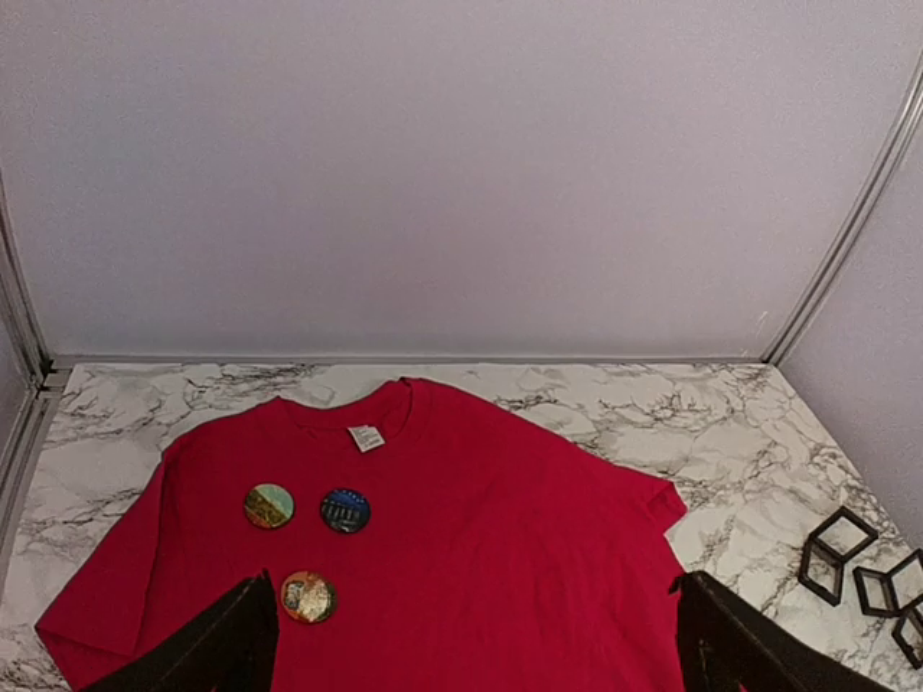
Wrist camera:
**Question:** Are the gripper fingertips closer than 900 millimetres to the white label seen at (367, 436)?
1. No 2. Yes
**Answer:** 2

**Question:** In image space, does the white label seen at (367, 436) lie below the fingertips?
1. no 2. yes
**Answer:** 1

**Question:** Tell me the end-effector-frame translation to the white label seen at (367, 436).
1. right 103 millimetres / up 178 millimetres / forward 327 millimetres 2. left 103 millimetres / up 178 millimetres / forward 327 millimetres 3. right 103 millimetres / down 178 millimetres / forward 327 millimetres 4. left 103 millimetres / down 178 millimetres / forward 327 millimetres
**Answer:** 4

